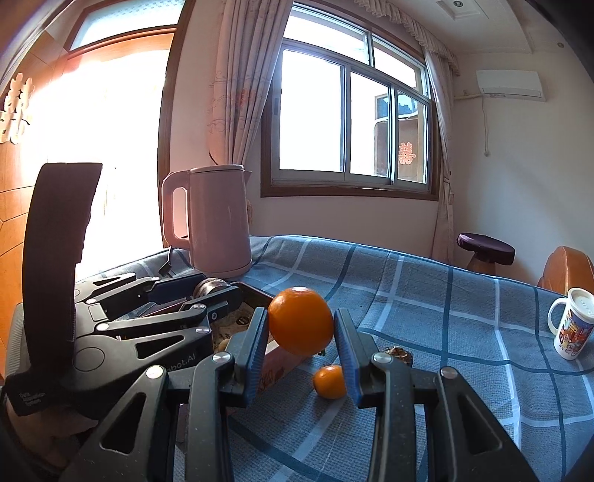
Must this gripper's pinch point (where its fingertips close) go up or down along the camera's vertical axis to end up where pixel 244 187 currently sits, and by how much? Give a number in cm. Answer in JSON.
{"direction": "up", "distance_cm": 17.8}

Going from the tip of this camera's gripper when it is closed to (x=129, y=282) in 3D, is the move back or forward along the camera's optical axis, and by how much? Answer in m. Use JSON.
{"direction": "forward", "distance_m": 0.019}

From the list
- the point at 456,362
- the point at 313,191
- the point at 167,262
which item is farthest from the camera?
the point at 313,191

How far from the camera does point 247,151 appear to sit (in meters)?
0.991

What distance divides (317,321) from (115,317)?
139 millimetres

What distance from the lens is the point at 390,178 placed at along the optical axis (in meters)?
1.723

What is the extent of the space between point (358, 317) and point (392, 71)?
7.549 feet

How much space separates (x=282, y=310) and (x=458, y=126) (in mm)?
2818

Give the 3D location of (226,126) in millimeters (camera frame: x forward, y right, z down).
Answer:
(911, -344, -604)

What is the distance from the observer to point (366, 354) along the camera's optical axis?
0.081 m

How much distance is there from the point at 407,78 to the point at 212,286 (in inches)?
102.50

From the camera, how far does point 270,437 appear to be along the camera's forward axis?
5.87 inches

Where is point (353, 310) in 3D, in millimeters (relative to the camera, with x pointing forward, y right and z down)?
(352, 87, 89)

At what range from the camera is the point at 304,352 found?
4.41 inches

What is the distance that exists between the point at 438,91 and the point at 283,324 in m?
2.518

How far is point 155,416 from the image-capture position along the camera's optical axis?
0.144 ft

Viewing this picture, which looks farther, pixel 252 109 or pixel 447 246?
pixel 447 246

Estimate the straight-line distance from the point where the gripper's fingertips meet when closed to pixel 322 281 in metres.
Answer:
0.313

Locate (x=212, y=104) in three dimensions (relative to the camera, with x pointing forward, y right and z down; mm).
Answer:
(873, -425, -737)

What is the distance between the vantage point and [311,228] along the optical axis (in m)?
1.408

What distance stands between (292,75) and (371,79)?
0.728m

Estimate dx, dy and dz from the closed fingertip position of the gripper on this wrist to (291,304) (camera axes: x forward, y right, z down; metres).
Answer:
(-0.014, -0.005, -0.011)

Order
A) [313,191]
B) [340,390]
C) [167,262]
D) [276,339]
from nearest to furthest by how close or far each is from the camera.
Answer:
[276,339]
[340,390]
[167,262]
[313,191]

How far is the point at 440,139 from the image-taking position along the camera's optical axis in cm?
174.5

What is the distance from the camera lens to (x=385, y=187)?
167.4 centimetres

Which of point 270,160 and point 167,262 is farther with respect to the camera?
point 270,160
